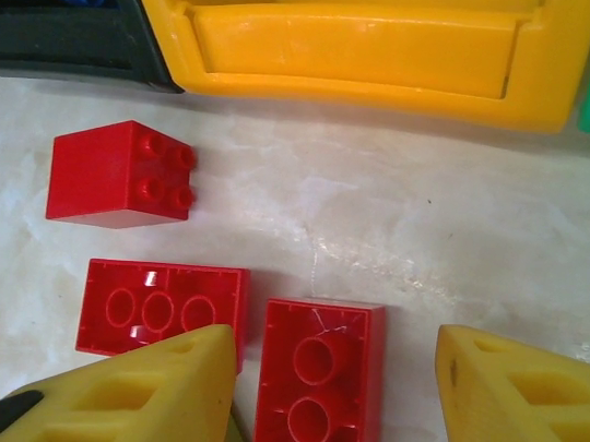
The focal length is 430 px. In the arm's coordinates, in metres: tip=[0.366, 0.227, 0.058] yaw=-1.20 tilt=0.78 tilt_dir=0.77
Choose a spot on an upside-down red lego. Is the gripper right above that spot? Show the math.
Upside-down red lego: at (317, 377)
Where the gripper would land: (368, 337)
Error right in the picture ≈ -0.015 m
Error up in the picture ≈ -0.010 m
Picture right, in the arm's axes = (cos(yaw), sin(yaw)) = (cos(-1.20), sin(-1.20)) = (0.362, -0.932)
Picture up, in the arm's axes = (-sin(yaw), cos(yaw)) = (0.932, 0.362)
Move = error right · picture right + error up · picture up = -0.015 · (0.362, -0.932) + (-0.010) · (0.932, 0.362) = (-0.015, 0.010) m
Goal = tip + move = (0.366, 0.227) + (-0.015, 0.010) = (0.351, 0.237) m
Length of the move = √((-0.015)² + 0.010²) = 0.018 m
Lined up (within 0.02 m)? 0.018 < 0.02, so yes
